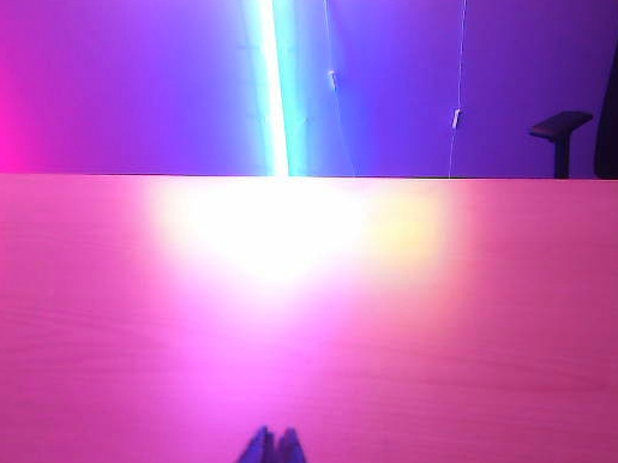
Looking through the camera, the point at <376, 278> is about 47.4 centimeters away.
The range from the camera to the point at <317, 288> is 46.8 centimeters.
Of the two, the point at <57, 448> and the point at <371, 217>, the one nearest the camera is the point at <57, 448>.
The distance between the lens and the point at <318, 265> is 50.6 centimeters.
